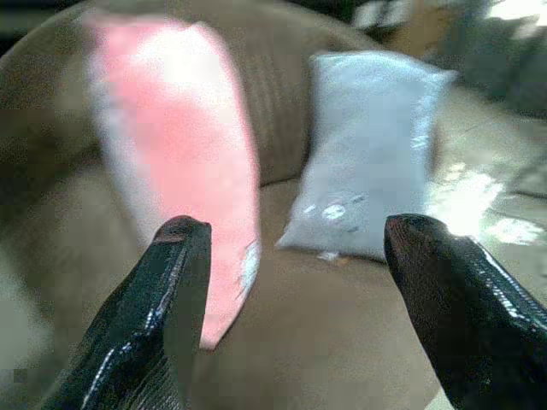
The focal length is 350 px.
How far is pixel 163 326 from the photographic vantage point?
0.200ft

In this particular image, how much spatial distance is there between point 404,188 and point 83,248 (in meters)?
0.48

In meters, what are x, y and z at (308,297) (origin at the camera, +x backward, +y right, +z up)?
(-0.541, 0.054, -0.148)

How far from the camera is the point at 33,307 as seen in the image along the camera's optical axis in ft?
1.17

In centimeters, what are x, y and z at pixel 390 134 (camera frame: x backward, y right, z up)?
(-60.1, 20.2, 11.8)

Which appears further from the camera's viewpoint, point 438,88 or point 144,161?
point 438,88

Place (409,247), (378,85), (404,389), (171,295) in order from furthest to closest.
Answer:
(378,85) → (404,389) → (409,247) → (171,295)

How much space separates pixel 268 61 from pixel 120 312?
2.260 feet

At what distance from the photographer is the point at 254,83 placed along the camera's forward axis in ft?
2.19

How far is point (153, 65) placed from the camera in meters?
0.36

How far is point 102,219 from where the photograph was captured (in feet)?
1.33

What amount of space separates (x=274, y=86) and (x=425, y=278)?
26.17 inches

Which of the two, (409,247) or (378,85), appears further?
(378,85)

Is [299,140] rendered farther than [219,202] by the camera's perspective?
Yes

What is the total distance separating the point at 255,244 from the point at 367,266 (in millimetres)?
220

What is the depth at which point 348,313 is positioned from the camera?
525mm

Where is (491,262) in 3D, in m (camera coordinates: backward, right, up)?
(-0.069, 0.043, -0.012)

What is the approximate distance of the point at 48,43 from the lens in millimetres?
434

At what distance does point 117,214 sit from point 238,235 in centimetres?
15.2

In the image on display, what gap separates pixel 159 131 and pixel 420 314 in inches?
13.89

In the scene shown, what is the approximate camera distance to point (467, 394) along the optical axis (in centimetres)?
6.9

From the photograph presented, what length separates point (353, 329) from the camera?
20.07 inches

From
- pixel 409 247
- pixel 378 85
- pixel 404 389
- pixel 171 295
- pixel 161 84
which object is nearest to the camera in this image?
pixel 171 295
